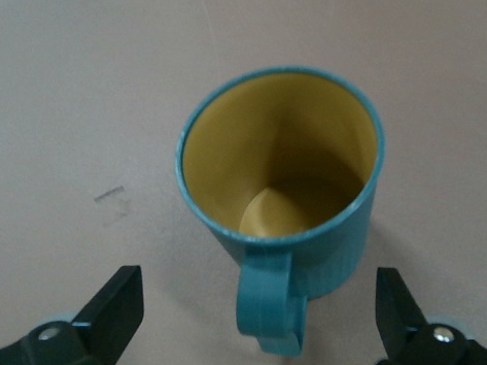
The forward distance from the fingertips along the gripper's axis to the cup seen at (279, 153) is 7.0 cm.
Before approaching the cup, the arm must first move 0.7 cm to the right and 4.9 cm up.
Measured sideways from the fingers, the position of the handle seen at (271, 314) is 0.6 cm to the right.
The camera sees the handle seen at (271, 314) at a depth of 14.1 cm.
